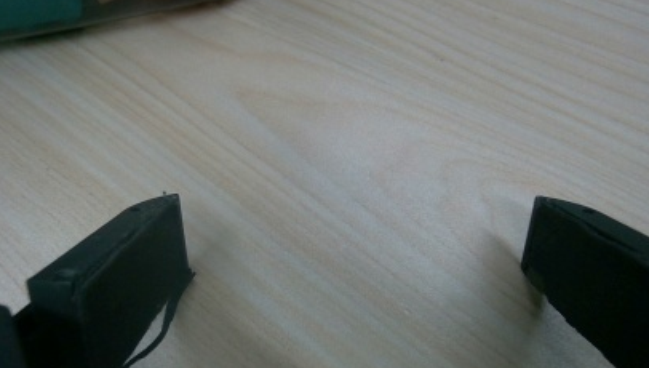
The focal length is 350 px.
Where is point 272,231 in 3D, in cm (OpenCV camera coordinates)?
(-1.5, 1.4, 10.2)

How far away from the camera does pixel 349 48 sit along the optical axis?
136 mm

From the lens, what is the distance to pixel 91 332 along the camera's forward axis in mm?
54

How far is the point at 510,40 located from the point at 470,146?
56 millimetres

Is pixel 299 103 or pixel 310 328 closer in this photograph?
pixel 310 328

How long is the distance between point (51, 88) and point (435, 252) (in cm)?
14.6

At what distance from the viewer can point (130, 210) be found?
7.3cm

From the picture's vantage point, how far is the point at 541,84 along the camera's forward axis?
12.8 centimetres

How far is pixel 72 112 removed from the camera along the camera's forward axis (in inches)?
4.78

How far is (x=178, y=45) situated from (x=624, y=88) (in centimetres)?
16.9

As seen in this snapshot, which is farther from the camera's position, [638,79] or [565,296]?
[638,79]

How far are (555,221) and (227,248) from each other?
8.2 centimetres

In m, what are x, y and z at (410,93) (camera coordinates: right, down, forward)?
(0.031, -0.033, 0.126)

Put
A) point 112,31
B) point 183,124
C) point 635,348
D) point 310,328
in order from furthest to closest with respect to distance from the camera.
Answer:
1. point 112,31
2. point 183,124
3. point 310,328
4. point 635,348

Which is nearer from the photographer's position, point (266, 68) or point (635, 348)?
point (635, 348)

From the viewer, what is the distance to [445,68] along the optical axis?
13.1cm

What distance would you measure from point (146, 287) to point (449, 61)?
0.12 metres

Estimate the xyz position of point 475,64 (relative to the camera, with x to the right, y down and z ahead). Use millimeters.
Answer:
(58, -45, 132)

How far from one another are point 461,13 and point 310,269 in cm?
12.3

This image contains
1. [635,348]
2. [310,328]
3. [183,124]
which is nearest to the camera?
[635,348]

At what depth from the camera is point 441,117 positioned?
0.396 ft

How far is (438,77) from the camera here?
12.9 centimetres

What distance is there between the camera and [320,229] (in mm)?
102
